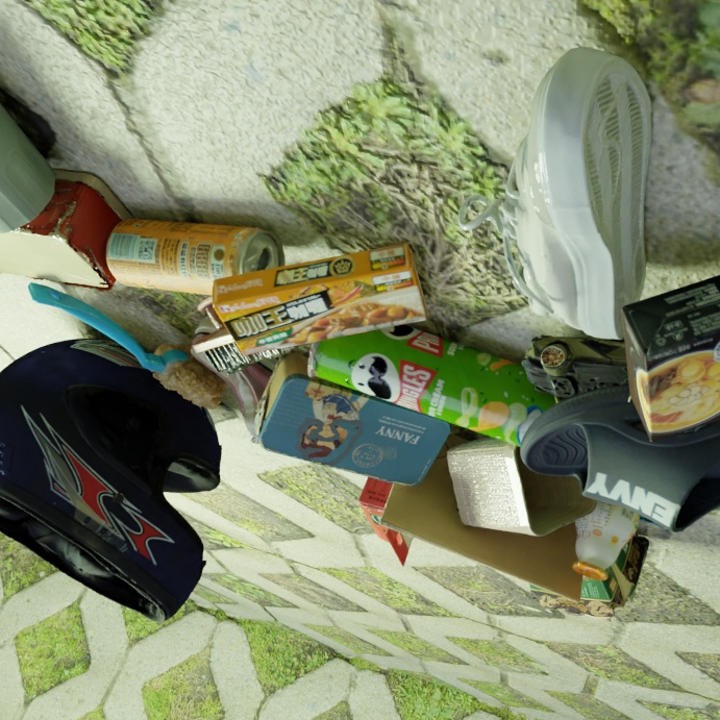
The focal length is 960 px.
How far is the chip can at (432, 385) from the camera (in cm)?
81.5
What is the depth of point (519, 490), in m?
0.86
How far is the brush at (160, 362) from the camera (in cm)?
94.5
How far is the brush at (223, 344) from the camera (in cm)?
85.8
